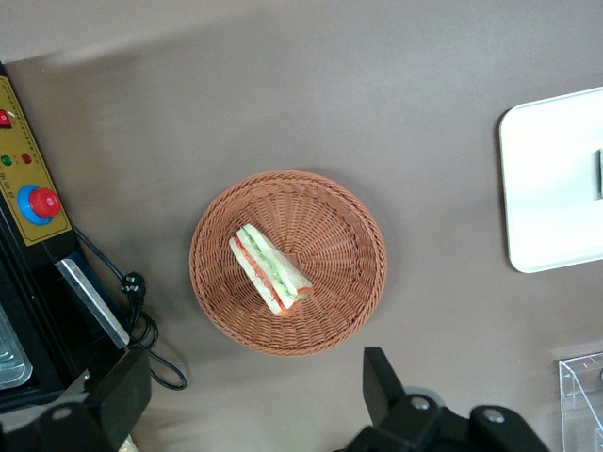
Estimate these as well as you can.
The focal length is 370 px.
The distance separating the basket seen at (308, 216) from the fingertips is 40.7 centimetres.
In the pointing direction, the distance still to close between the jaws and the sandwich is 31.9 centimetres.
